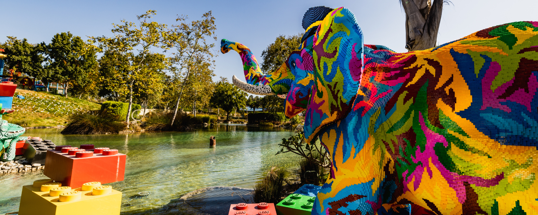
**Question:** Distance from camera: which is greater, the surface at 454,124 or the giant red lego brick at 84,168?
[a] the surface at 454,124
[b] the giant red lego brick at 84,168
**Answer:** [b]

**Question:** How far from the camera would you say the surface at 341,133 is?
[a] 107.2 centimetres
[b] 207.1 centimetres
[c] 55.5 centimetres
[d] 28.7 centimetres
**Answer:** [b]

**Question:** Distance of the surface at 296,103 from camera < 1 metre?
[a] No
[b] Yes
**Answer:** [a]

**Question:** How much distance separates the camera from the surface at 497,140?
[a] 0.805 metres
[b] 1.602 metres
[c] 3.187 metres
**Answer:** [b]

